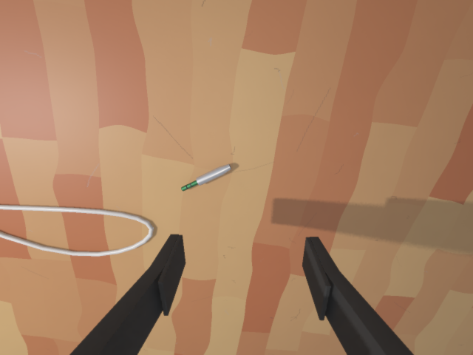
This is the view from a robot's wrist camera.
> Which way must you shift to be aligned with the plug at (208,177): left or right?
Should be left.
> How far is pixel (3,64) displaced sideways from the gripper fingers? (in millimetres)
That's 150 mm left.
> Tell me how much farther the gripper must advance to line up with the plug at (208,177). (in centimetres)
4.7 cm along the approach axis.
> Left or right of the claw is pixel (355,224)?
Pixel (355,224)? right.
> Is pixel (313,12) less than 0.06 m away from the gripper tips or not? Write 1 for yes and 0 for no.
0
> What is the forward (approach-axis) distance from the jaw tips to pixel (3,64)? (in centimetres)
About 5.0 cm.
